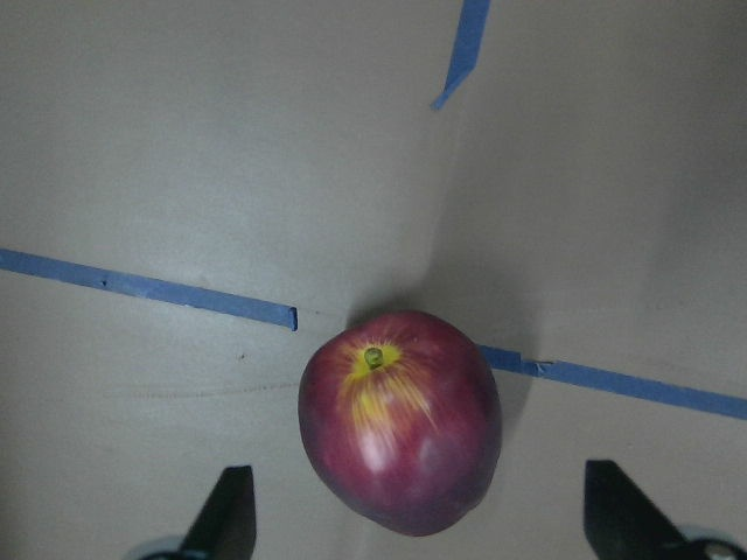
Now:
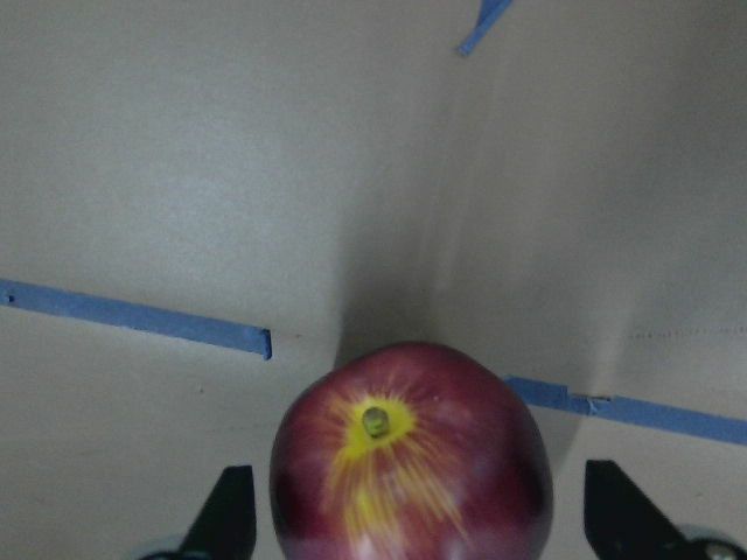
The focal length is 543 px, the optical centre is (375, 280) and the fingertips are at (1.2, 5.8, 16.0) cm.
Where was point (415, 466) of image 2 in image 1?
[400, 377]
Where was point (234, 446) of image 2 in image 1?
[265, 400]
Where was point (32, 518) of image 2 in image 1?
[101, 466]
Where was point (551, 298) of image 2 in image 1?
[504, 284]
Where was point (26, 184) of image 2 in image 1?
[122, 198]
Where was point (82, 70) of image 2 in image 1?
[167, 118]
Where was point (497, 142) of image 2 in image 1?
[461, 170]
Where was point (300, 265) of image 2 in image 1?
[320, 258]
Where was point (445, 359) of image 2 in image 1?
[423, 317]
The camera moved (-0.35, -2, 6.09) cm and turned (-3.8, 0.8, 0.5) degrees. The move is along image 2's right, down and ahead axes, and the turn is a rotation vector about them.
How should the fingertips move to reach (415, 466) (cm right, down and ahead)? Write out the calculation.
Match in image 1: (400, 377)
Lens distortion: small
Corrected for the turn = (400, 377) rotated by (3.8, -0.8, -0.5) degrees = (393, 340)
Shift in y = 340 − 466 = -126 px
Pixels from centre = 340 − 280 = 60 px
Depth = (focal length × move down − pixels from centre × move ahead) ÷ shift = (543 × (-2) − 60 × 6.09) ÷ (-126) = (-1086 − 365.4) ÷ (-126) = -1451.4 ÷ (-126) = 11.5 cm
Right of the camera = (x − centre x) × depth ÷ focal length = (415 − 375) × 11.5 ÷ 543 = 0.8 cm
Down from the camera = (y − centre y) × depth ÷ focal length = (466 − 280) × 11.5 ÷ 543 = 3.9 cm
Offset = (right, down, depth) − fingertips = (0.8, 3.9, 11.5) − (1.2, 5.8, 16.0) = (-0.4, -1.9, -4.5) cm
Would the fingertips close on that exact spot? no
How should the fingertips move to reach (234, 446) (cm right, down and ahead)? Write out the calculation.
Match in image 1: (265, 400)
Lens distortion: small
Corrected for the turn = (265, 400) rotated by (3.8, -0.8, -0.5) degrees = (259, 364)
Shift in y = 364 − 446 = -82 px
Pixels from centre = 364 − 280 = 84 px
Depth = (focal length × move down − pixels from centre × move ahead) ÷ shift = (543 × (-2) − 84 × 6.09) ÷ (-82) = (-1086 − 511.56) ÷ (-82) = -1597.56 ÷ (-82) = 19.5 cm
Right of the camera = (x − centre x) × depth ÷ focal length = (234 − 375) × 19.5 ÷ 543 = -5.1 cm
Down from the camera = (y − centre y) × depth ÷ focal length = (446 − 280) × 19.5 ÷ 543 = 6.0 cm
Offset = (right, down, depth) − fingertips = (-5.1, 6.0, 19.5) − (1.2, 5.8, 16.0) = (-6.3, 0.2, 3.5) cm
Would the fingertips close on that exact spot? no
